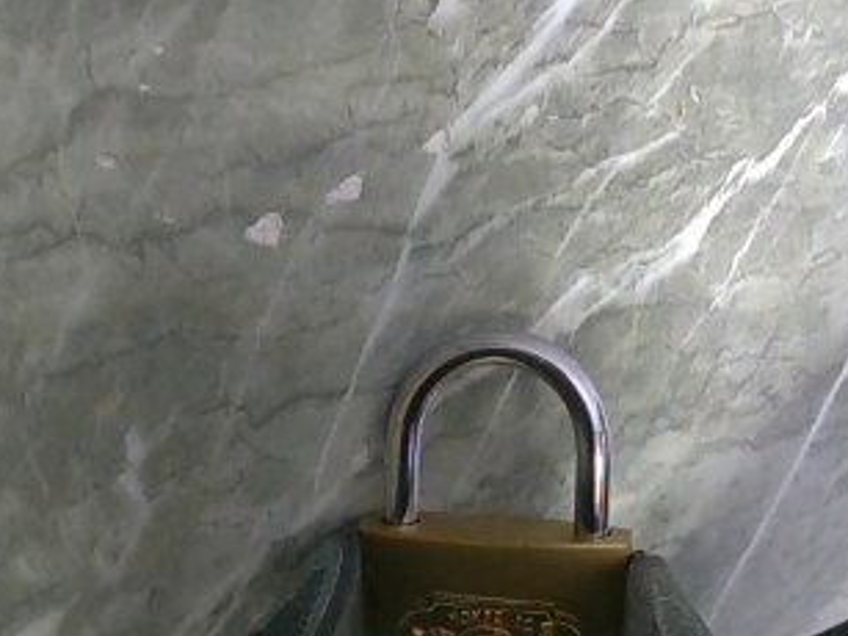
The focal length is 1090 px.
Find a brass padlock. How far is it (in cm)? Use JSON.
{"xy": [493, 615], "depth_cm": 11.4}
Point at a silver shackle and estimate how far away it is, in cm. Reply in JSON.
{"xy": [523, 352], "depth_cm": 14.6}
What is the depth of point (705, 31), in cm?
15.2
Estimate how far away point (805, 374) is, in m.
0.204
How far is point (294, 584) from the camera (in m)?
0.149
